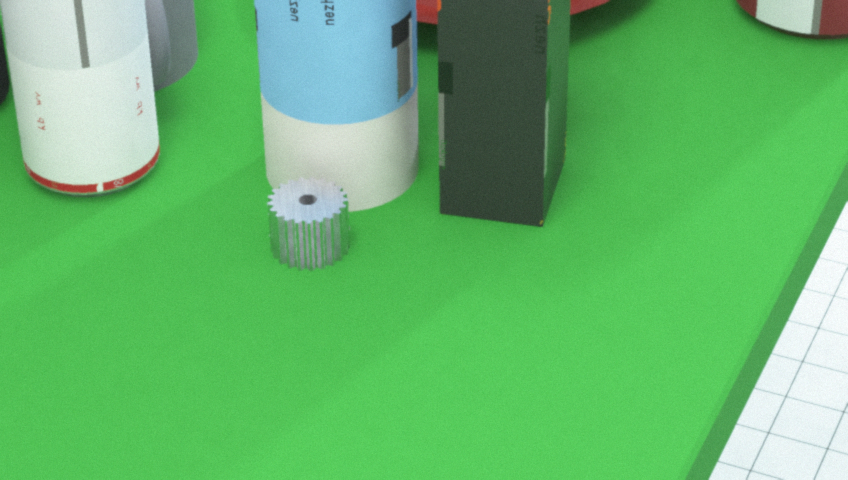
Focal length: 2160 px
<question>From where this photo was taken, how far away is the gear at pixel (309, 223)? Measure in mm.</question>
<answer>782 mm</answer>
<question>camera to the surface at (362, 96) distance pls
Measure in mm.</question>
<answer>796 mm</answer>
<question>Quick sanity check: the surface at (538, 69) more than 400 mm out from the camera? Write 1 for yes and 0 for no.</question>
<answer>1</answer>
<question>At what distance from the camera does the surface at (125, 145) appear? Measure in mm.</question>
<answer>823 mm</answer>
